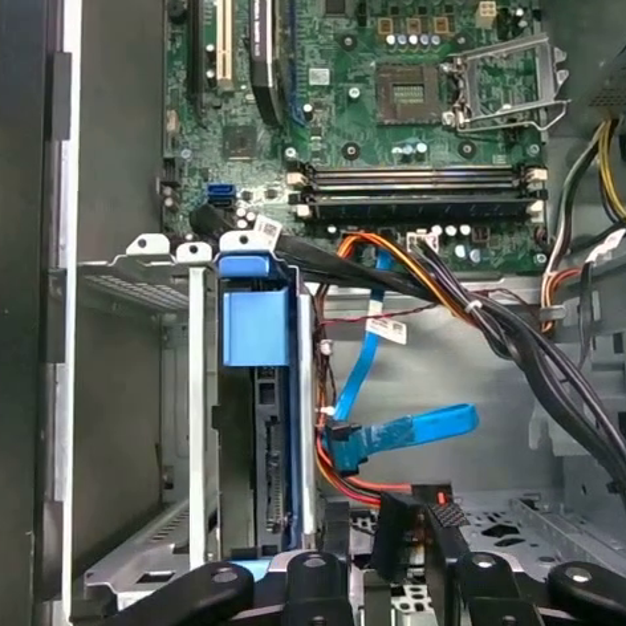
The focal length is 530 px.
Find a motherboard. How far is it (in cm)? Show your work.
Location: (330, 118)
Edges: (165, 123), (542, 139)
Apparent span = √((542 − 165)² + (139 − 123)²) = 377 px
Real span ≈ 24.3 cm
Distance from the camera = focal length × real span / apparent span = 530 × 24.3 / 377 = 34.2 cm
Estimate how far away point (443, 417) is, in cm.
21.0
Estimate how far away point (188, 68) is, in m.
0.335
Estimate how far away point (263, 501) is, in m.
0.185
